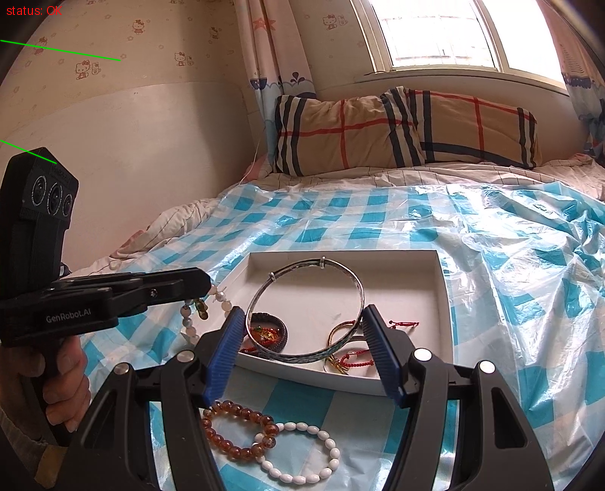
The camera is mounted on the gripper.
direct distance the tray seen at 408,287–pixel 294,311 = 0.148 m
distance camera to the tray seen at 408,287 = 0.271 m
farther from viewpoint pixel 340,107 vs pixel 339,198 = pixel 340,107
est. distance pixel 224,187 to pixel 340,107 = 0.681 m
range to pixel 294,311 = 0.288 m
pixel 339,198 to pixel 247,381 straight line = 0.585 m
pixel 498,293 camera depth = 0.182 m
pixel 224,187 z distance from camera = 1.105 m
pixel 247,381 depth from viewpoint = 0.207 m
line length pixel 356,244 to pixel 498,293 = 0.257 m
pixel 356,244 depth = 0.403 m
